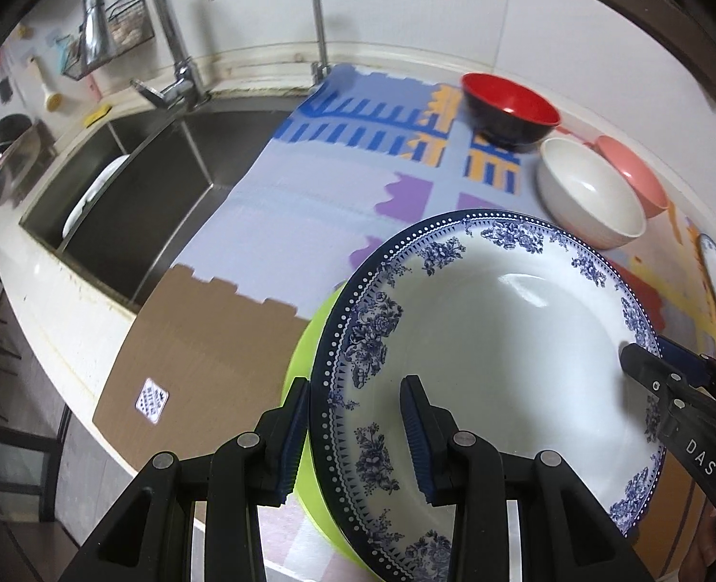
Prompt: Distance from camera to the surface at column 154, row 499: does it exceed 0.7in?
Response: Yep.

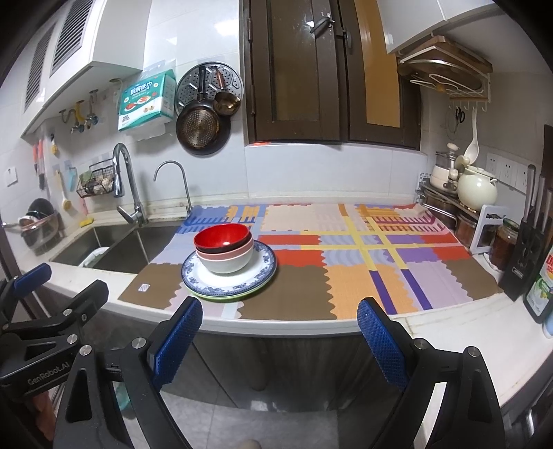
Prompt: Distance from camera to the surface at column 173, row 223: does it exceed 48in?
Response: Nope.

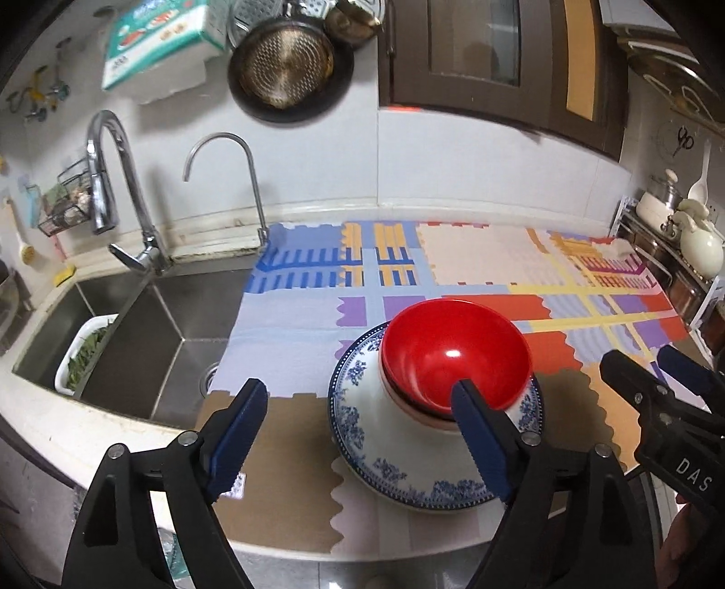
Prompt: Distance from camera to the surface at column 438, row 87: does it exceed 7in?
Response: Yep.

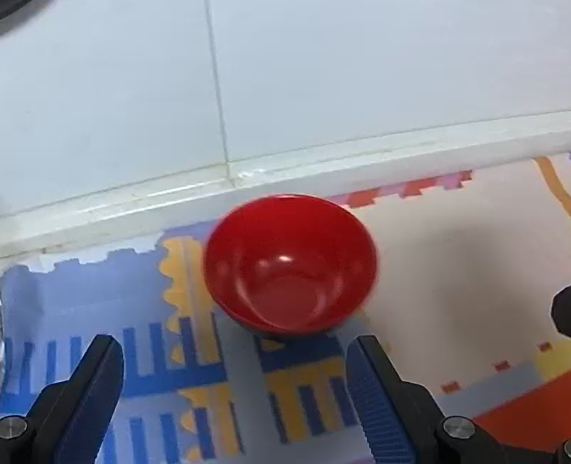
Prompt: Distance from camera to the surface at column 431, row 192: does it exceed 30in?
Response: Nope.

